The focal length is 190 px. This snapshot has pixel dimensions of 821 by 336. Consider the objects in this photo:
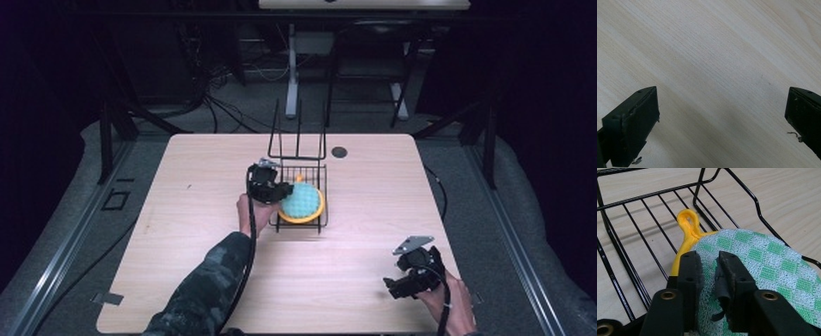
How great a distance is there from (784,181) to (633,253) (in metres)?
0.271

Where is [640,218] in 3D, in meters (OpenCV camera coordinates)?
(-0.076, -0.037, 0.201)

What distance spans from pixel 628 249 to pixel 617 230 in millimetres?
26

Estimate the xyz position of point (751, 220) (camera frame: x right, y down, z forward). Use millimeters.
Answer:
(55, -40, 247)

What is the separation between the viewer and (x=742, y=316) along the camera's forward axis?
7.8 cm

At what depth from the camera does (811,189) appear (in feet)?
1.085

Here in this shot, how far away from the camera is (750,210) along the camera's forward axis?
0.258 metres

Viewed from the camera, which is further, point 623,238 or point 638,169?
point 623,238

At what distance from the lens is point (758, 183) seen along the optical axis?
0.976 feet

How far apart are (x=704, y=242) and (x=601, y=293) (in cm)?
9.7

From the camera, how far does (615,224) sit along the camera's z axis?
18.7 centimetres

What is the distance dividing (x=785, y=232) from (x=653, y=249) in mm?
170

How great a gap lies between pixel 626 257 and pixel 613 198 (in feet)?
0.268

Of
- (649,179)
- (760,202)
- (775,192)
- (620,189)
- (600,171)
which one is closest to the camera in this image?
(600,171)

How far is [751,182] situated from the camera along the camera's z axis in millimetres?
293

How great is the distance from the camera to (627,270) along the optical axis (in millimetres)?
163

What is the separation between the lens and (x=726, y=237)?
14.2 cm

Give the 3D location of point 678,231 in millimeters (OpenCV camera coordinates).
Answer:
(-34, -23, 206)

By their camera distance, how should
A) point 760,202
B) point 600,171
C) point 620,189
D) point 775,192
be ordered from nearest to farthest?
point 600,171 → point 620,189 → point 760,202 → point 775,192

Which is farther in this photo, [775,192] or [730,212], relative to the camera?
[775,192]

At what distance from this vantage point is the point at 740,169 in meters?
0.307

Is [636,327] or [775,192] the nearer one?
[636,327]

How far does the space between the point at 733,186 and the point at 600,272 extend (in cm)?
21.1
